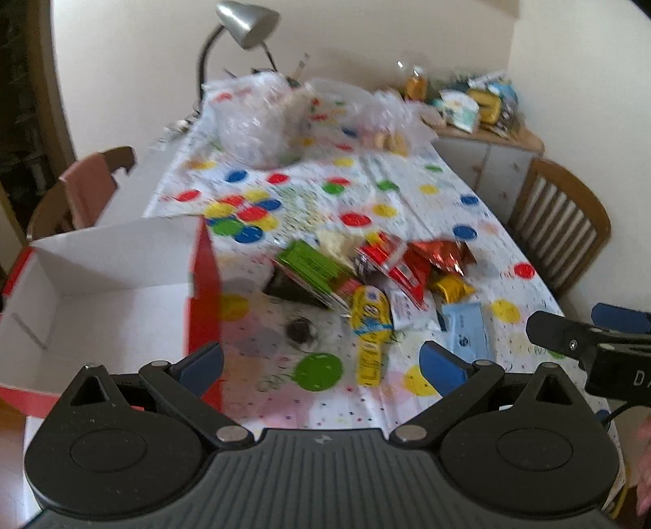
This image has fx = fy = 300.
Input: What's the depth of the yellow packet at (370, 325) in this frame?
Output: ~33.4cm
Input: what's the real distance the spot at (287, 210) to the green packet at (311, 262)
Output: ~18.6cm
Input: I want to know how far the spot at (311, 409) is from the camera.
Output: ~28.0cm
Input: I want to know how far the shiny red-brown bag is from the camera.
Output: ~38.3cm
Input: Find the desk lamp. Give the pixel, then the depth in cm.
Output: (243, 24), 54.7cm
